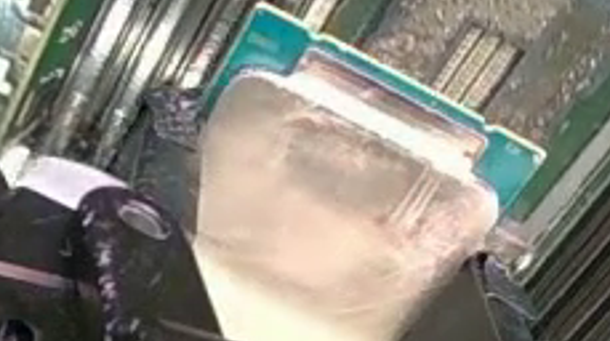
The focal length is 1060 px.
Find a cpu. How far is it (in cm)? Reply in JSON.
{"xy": [331, 193], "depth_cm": 14.2}
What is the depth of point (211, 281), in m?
0.151
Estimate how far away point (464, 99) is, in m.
0.228
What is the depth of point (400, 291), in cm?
15.2
